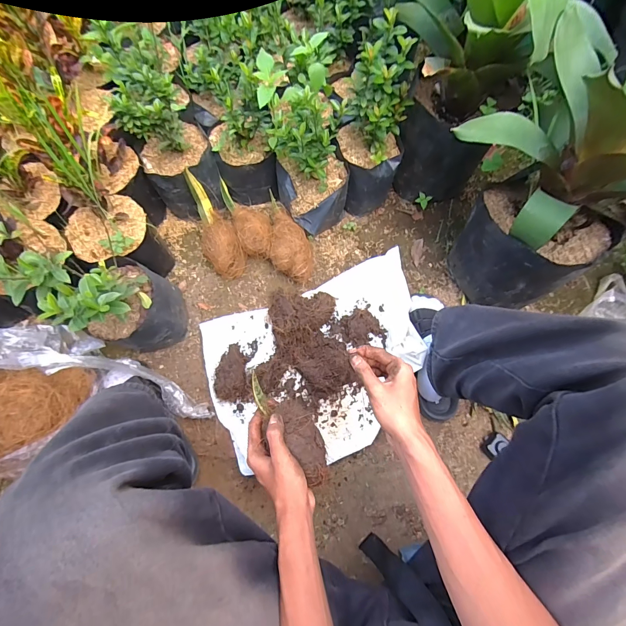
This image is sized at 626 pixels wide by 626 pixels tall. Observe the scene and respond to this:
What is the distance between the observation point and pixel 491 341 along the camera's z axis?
43.6cm

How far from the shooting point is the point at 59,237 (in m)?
0.620

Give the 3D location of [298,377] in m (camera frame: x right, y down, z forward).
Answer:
(-0.031, 0.137, 0.713)

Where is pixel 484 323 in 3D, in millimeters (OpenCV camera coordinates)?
(246, 15, 483)

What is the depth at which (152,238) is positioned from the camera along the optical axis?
66.9 cm

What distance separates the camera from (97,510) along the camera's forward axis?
204mm

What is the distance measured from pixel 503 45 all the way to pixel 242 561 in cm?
84.6

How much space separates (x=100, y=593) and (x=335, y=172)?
73.5cm

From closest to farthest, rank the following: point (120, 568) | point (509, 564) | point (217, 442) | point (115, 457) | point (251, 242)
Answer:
point (120, 568) < point (115, 457) < point (509, 564) < point (217, 442) < point (251, 242)

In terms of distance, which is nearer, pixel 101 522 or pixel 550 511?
pixel 101 522

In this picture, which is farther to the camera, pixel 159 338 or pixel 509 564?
pixel 159 338

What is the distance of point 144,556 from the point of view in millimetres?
209

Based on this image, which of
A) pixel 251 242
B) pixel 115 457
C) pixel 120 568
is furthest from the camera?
pixel 251 242

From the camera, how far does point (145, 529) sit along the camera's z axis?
218 mm

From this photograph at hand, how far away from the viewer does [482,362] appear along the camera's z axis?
0.459 m

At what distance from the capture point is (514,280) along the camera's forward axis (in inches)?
24.97

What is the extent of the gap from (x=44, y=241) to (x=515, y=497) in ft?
2.615

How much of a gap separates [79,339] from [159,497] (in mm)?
503

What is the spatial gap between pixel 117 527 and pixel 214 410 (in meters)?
0.482

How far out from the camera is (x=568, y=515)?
10.83 inches

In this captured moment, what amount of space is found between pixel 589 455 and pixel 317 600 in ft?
0.920

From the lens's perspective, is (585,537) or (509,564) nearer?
(585,537)

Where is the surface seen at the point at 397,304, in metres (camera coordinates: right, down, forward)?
(0.185, -0.018, 0.741)
